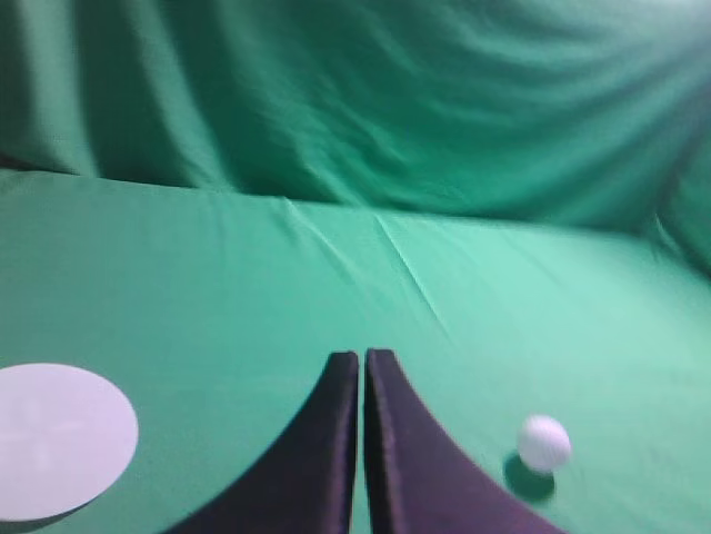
depth from camera for the spot at [89, 199]
Answer in inches.
24.6 inches, roughly.
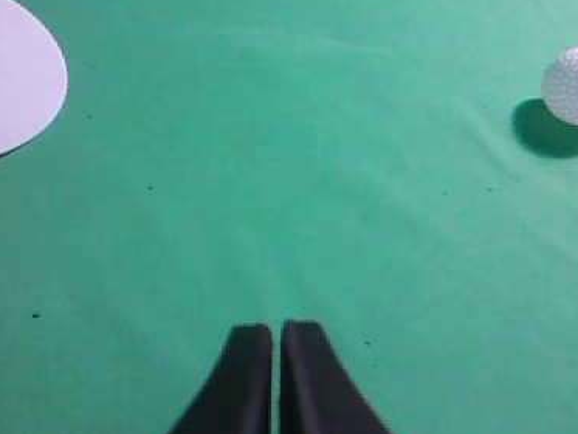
depth from camera for the spot at [70, 414]
Answer in inches.
9.2 inches, roughly.
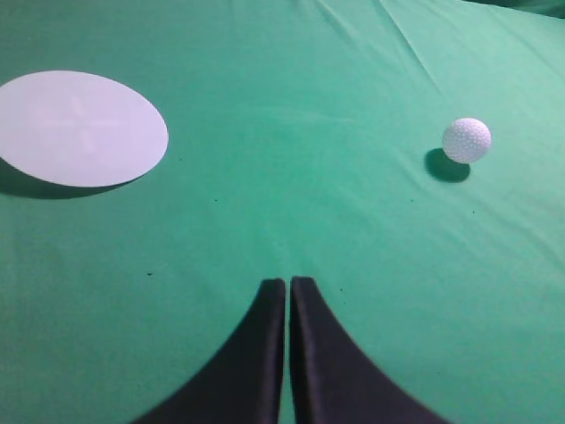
depth from camera for the spot at [356, 384]
Answer in inches.
2.8 inches, roughly.
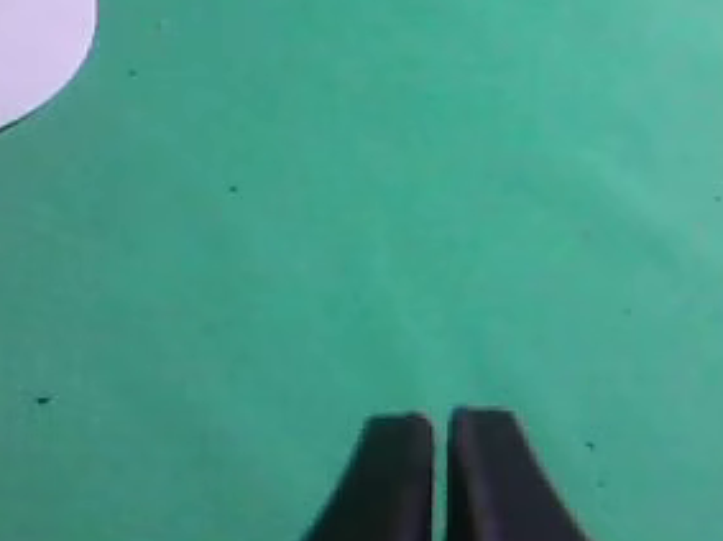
depth from camera for the spot at [532, 62]
Answer in inches.
14.1 inches, roughly.
